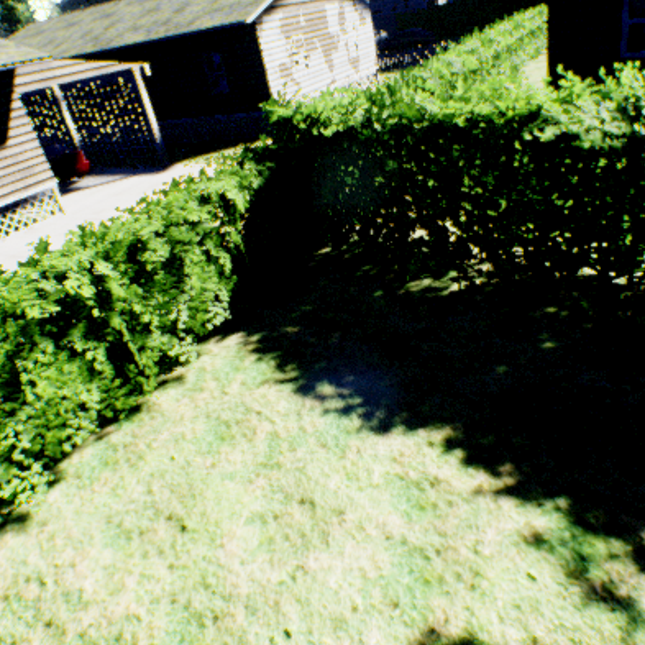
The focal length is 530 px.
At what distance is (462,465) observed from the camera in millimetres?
5370

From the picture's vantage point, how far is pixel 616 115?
16.6 ft

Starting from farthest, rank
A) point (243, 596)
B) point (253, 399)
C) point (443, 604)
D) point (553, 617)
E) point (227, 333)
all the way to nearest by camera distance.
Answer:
1. point (227, 333)
2. point (253, 399)
3. point (243, 596)
4. point (443, 604)
5. point (553, 617)

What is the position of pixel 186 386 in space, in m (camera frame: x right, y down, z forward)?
(-1.88, 0.85, 7.54)

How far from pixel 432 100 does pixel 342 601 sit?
6632 mm

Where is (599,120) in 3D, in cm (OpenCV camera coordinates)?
(301, -220, 536)

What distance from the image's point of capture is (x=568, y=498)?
480cm

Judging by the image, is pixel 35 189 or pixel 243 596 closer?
pixel 243 596

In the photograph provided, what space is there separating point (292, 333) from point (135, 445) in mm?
2673

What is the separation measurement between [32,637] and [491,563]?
12.9 ft

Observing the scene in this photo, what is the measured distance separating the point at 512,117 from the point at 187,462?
18.5 feet

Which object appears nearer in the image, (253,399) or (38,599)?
(38,599)

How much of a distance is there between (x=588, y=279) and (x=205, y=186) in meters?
5.90

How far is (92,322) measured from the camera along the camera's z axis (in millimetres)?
6488

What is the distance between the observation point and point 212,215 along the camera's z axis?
8240 mm

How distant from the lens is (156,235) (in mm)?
7166

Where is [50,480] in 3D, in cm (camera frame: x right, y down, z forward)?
(-317, 180, 652)

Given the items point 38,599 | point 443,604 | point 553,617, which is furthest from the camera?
point 38,599

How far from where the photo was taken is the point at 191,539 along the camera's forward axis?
536 cm

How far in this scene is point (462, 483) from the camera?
519cm

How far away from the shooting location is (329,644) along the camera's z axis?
426cm

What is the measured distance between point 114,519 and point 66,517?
583 mm

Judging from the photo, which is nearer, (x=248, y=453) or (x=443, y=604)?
(x=443, y=604)
